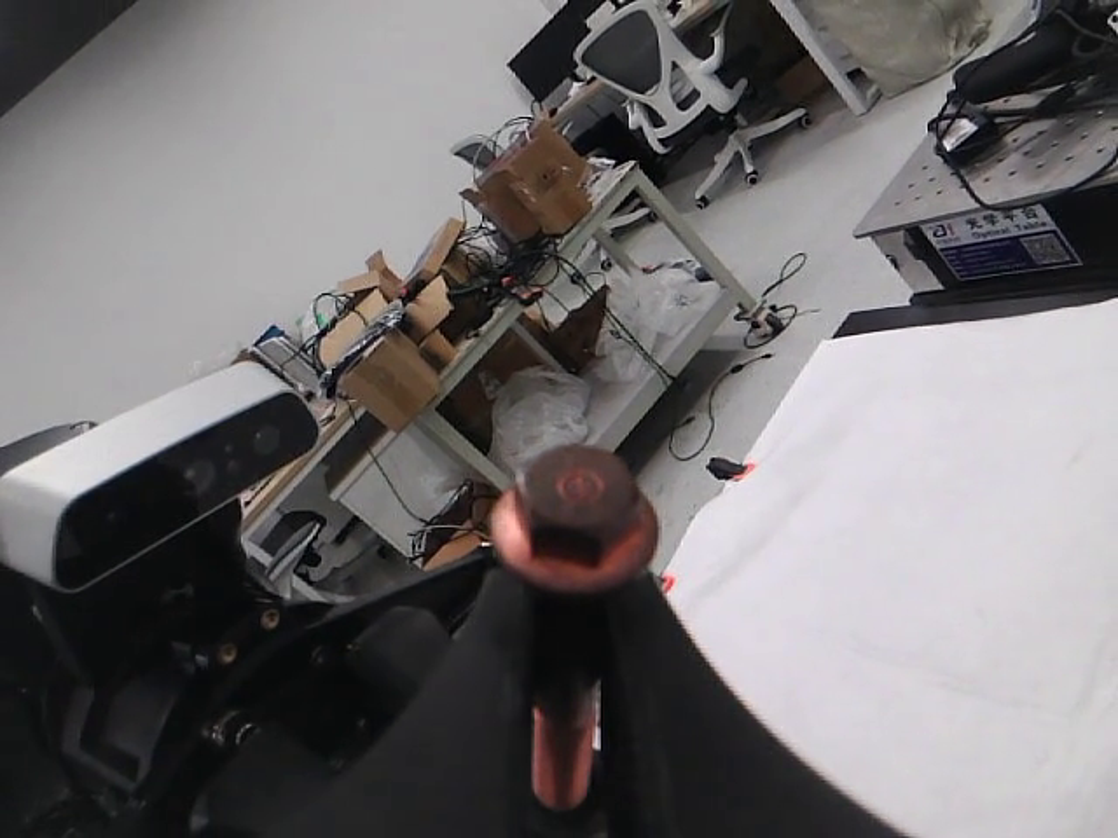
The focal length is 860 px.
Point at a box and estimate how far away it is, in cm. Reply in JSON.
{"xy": [393, 383], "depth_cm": 231.7}
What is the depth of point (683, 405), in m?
2.863
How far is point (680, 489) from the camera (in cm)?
248.9
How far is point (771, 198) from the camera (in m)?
3.703
